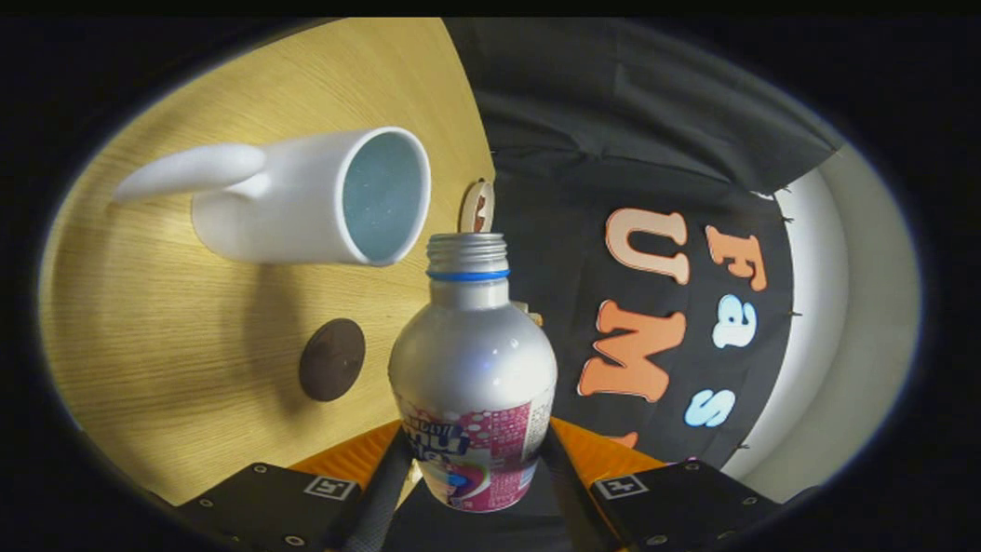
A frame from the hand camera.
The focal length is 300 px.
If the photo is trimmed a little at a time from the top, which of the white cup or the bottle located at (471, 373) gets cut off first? the white cup
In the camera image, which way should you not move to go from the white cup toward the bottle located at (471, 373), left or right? left
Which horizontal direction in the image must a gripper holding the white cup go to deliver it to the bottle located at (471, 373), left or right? right
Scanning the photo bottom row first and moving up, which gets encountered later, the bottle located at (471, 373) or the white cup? the white cup
